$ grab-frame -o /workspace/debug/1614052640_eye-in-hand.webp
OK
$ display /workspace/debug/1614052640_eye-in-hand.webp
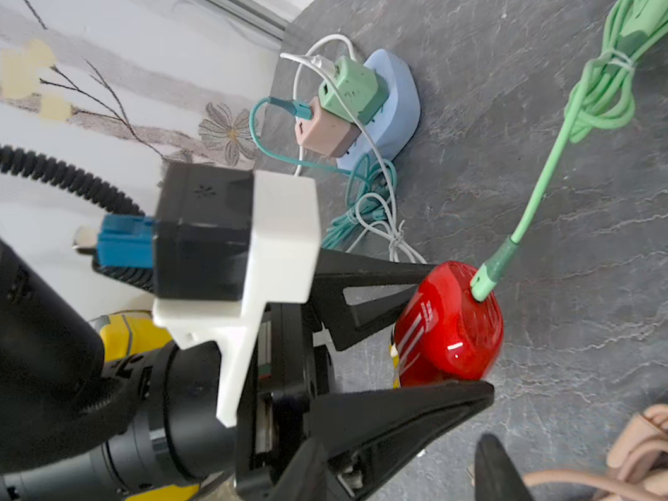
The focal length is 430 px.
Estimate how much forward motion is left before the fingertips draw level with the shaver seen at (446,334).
approximately 72 mm

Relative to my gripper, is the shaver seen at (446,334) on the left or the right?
right

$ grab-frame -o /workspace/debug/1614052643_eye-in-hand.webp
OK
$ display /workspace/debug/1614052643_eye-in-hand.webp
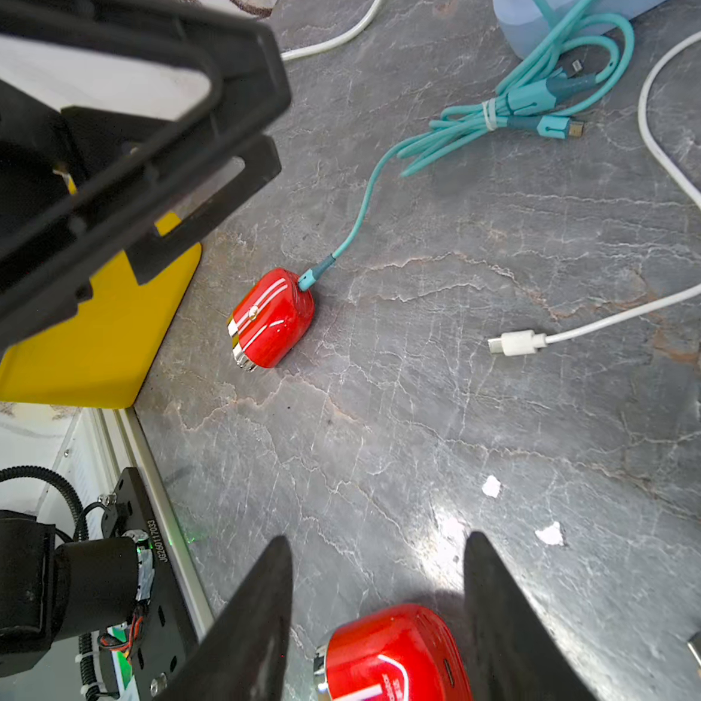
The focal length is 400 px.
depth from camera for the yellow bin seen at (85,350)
approximately 402 mm

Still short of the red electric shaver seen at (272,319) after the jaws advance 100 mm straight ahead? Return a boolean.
true

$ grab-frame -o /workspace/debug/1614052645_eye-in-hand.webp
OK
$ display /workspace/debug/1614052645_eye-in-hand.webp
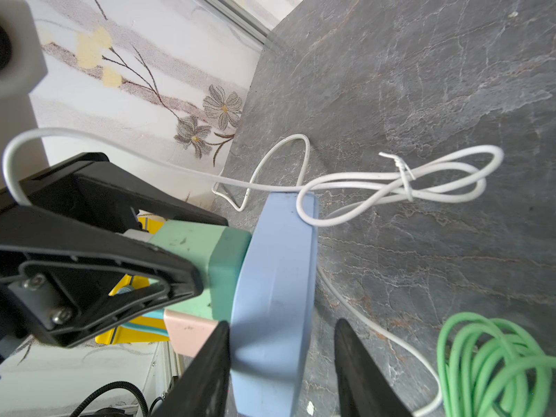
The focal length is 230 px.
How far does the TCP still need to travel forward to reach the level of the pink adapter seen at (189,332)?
approximately 10 mm

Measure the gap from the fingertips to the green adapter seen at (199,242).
approximately 49 mm

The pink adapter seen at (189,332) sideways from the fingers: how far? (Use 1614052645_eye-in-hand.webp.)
left 42 mm

